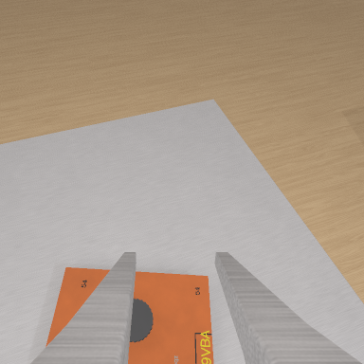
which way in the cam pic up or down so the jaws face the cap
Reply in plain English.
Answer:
Shift down, then it points at the cap.
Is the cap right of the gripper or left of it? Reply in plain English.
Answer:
My answer: left.
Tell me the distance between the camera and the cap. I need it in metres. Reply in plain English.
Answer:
Its depth is about 0.351 m.
